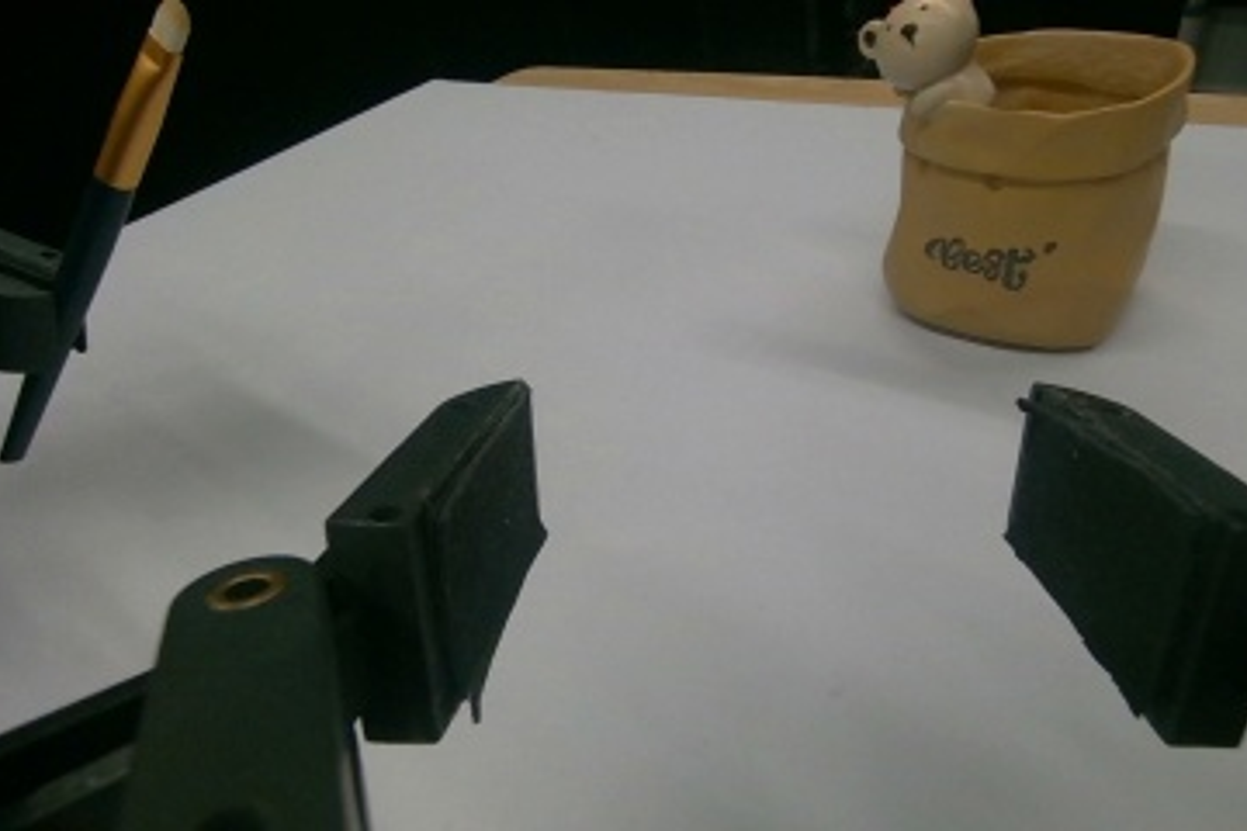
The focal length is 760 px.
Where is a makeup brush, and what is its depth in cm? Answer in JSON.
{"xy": [136, 115], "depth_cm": 14.8}
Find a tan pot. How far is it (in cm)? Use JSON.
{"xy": [1030, 171], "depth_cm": 20.1}
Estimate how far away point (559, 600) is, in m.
0.198
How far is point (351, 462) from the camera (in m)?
0.256
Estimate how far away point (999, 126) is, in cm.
19.9
